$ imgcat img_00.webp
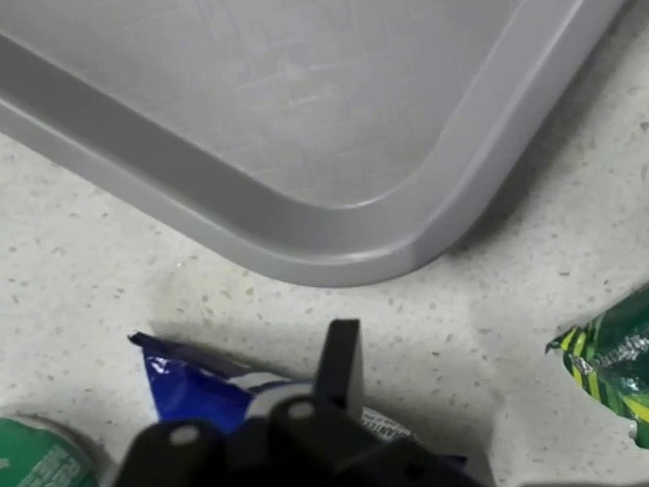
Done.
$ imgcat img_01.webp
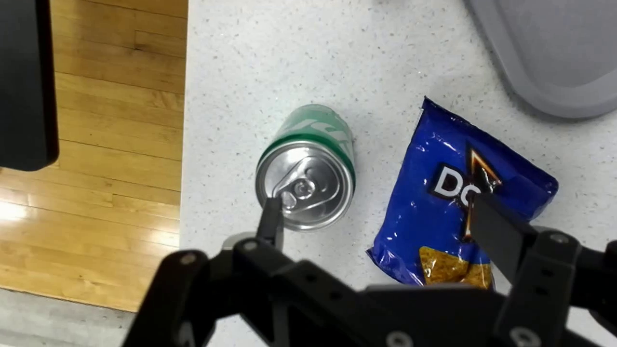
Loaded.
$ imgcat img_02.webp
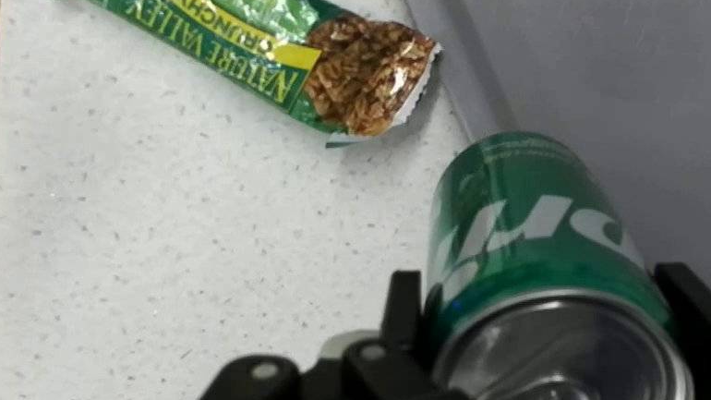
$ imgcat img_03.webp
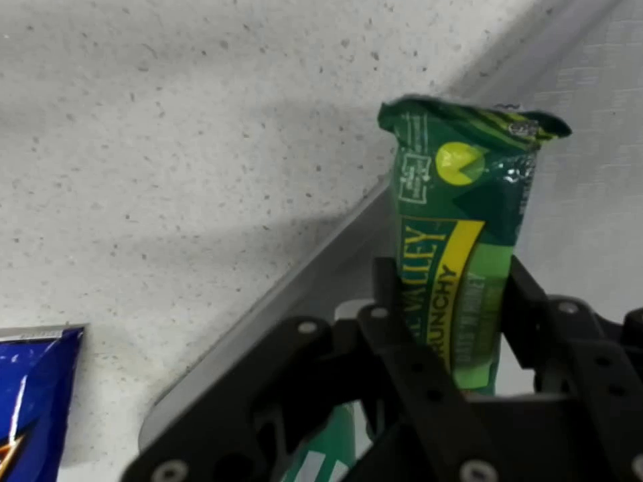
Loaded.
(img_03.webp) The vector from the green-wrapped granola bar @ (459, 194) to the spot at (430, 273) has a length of 2.5 cm.
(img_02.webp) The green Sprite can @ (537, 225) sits 14.9 cm from the camera.
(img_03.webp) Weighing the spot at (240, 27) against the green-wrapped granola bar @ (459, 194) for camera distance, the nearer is the green-wrapped granola bar @ (459, 194).
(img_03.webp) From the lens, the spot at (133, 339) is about 26.1 cm away.
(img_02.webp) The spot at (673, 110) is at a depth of 26.1 cm.
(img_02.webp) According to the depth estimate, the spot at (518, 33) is 25.5 cm from the camera.
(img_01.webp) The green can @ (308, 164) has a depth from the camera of 18.7 cm.
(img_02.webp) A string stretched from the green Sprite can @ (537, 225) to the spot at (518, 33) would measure 12.8 cm.
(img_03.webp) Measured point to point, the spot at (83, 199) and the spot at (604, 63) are 21.9 cm apart.
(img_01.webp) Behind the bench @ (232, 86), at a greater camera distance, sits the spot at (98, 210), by 106.8 cm.
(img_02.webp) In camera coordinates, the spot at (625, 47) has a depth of 25.5 cm.
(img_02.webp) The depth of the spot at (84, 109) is 27.1 cm.
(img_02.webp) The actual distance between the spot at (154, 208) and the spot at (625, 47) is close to 19.7 cm.
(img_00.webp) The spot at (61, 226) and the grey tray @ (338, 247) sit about 10.1 cm from each other.
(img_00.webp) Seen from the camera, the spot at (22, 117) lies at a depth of 20.2 cm.
